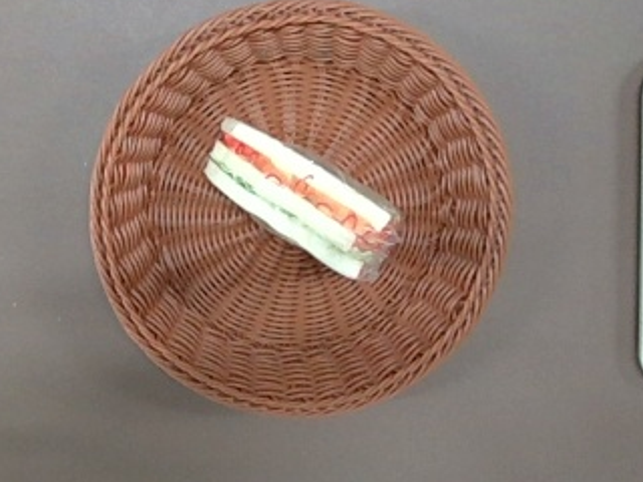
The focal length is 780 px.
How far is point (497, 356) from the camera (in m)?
0.622
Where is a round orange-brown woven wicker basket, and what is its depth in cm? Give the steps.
Location: (177, 306)
Edge pixels: (90, 185), (506, 226)
Size in pixels = √((506 − 90)² + (226 − 185)²) = 418 px
Actual size ≈ 29.0 cm
Depth = focal length × actual size ÷ size in pixels = 780 × 29.0 ÷ 418 = 54.1 cm
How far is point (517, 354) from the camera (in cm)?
62.1
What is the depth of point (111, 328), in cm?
61.8
